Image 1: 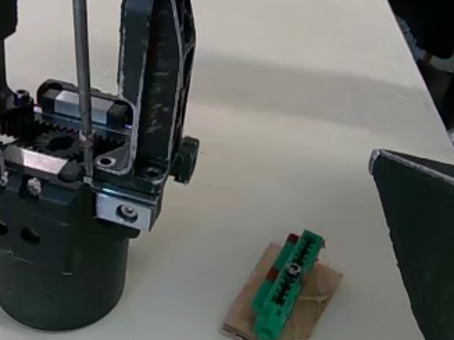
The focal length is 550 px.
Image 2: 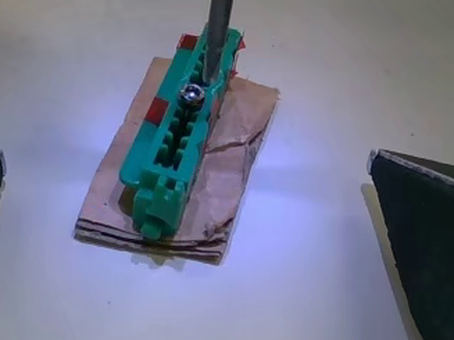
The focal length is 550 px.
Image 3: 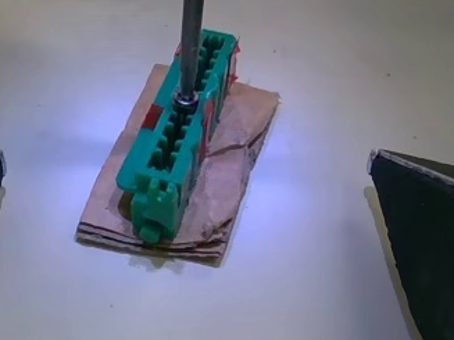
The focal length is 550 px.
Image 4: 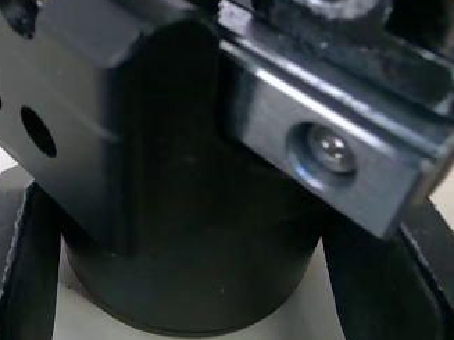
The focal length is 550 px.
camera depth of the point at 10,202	2.7 inches
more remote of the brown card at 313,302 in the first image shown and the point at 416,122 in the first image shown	The point at 416,122 in the first image shown
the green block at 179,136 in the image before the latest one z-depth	4.2 inches
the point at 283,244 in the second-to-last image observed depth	4.3 inches
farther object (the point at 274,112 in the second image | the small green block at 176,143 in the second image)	The point at 274,112 in the second image
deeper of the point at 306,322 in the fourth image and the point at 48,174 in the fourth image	The point at 306,322 in the fourth image
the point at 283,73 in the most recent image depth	2.1 inches
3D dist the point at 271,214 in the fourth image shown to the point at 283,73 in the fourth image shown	0.9 inches
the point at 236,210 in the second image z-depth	4.3 inches
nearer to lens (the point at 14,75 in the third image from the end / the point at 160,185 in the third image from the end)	The point at 160,185 in the third image from the end
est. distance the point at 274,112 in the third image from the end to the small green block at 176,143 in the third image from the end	1.4 inches
